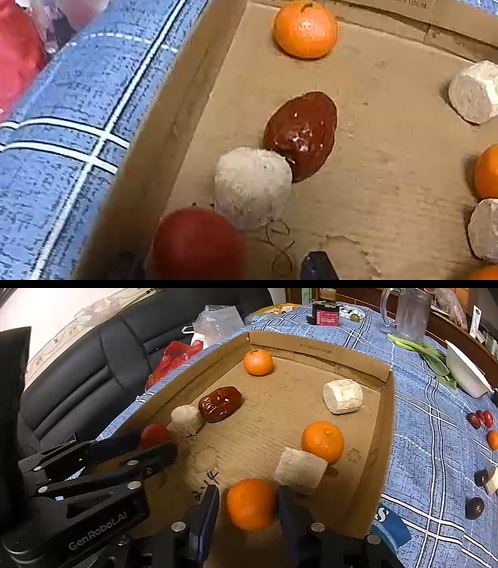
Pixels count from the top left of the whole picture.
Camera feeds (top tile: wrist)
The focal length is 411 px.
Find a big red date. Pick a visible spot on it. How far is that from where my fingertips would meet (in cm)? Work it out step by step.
Where the fingertips would meet: pixel (222, 262), depth ≈ 13.1 cm
Big red date: pixel (302, 125), depth ≈ 15.9 cm
Forward = object depth - fingertip depth = 15.9 - 13.1 = 2.8 cm
Right of the fingertips ≈ 3.1 cm
Down from the fingertips ≈ -4.6 cm
Straight-line distance = sqrt(forward^2 + right^2 + down^2) = sqrt(2.8^2 + 3.1^2 + (-4.6)^2) = 6.2 cm
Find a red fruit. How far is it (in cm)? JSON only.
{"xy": [198, 252], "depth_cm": 11.9}
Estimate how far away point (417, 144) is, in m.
0.188
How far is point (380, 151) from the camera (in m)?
0.183
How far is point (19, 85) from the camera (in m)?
0.512
